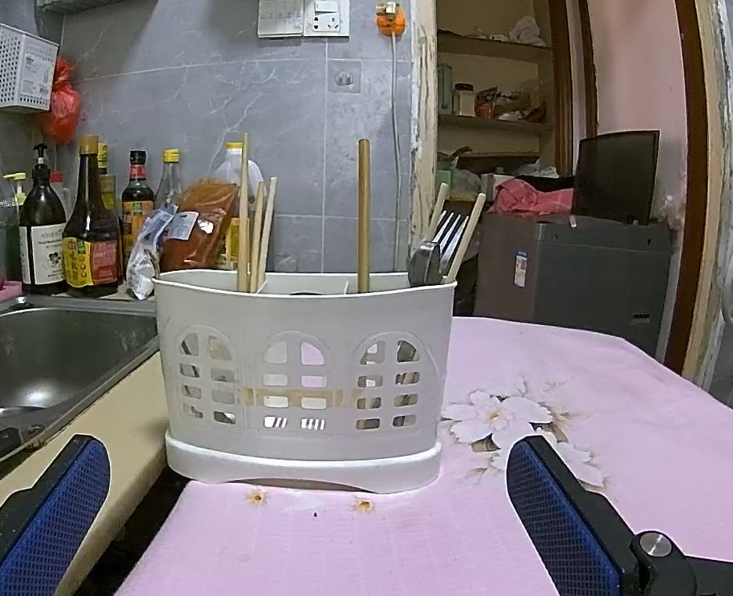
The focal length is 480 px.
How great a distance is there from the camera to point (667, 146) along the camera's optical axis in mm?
1256

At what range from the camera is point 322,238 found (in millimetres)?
884

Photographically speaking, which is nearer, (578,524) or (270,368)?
(578,524)

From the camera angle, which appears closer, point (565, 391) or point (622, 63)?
point (565, 391)

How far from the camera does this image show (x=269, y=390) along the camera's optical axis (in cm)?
26.9

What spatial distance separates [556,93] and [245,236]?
2.107 metres

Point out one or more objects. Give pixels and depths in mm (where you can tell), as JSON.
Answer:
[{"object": "counter", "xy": [113, 402], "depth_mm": 356}, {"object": "fork", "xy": [446, 238]}, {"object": "steel sink", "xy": [19, 355], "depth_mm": 600}, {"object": "white utensil holder", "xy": [305, 379], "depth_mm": 268}]

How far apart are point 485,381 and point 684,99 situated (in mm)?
1281

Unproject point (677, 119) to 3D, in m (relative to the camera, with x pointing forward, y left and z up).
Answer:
(1.183, -0.979, 0.540)

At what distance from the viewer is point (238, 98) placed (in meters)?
0.824

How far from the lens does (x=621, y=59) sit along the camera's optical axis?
4.940 feet

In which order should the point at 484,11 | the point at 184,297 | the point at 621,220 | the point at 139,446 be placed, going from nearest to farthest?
1. the point at 184,297
2. the point at 139,446
3. the point at 621,220
4. the point at 484,11

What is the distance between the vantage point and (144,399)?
1.208ft

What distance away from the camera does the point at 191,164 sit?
85.2 cm

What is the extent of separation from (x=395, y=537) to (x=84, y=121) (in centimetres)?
97.8

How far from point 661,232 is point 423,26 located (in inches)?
38.03

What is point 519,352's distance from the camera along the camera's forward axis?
1.785ft

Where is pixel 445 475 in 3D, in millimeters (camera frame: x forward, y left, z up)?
(304, -55, -118)
